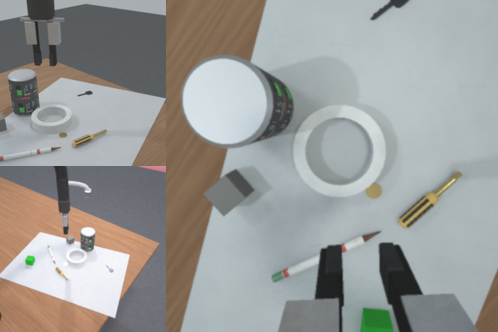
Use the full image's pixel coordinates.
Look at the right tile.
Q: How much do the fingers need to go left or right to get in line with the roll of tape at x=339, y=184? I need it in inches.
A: left by 0.4in
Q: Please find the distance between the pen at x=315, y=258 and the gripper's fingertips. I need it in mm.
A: roughly 197mm
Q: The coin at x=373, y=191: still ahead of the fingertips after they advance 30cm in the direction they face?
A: no
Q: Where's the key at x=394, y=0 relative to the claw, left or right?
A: right
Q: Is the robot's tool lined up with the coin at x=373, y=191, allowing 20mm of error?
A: no
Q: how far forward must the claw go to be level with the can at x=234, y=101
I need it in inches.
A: roughly 2.8in
